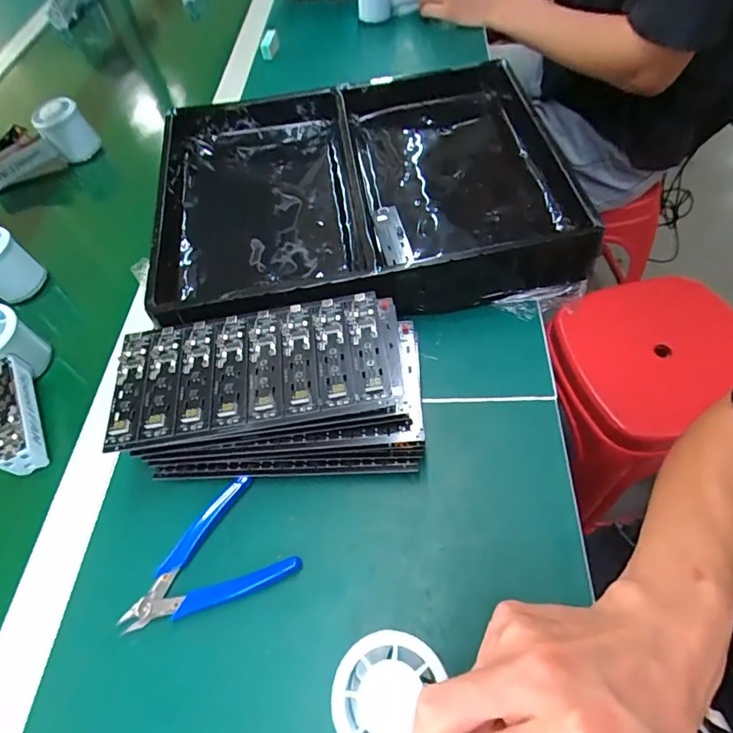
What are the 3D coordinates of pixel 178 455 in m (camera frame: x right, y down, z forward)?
(-0.132, 0.062, 0.339)

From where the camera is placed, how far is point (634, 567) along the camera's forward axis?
0.856 ft

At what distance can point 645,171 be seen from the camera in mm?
780

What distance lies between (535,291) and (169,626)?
37.0 centimetres

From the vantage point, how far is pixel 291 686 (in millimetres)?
291

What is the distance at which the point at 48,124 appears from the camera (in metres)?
0.621

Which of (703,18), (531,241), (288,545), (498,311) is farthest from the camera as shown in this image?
(703,18)

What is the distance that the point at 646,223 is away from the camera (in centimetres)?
90.4

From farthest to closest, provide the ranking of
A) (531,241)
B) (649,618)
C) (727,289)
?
1. (727,289)
2. (531,241)
3. (649,618)

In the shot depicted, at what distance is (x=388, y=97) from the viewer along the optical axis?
51.2cm

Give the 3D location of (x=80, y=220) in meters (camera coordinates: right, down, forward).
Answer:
(-0.408, -0.209, 0.689)

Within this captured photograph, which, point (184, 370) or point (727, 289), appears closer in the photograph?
point (184, 370)

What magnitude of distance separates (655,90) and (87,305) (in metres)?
0.852

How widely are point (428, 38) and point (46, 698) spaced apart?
826 millimetres

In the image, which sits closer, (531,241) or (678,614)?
(678,614)

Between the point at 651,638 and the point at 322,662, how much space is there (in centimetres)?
18.4

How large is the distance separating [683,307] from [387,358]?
586 mm

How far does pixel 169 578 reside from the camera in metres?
0.328

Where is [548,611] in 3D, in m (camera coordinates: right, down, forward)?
(0.086, 0.116, 0.229)

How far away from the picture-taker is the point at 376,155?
1.615 ft

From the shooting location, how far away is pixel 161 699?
29.1cm

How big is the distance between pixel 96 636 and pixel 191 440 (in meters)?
0.140

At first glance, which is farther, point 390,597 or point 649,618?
point 390,597
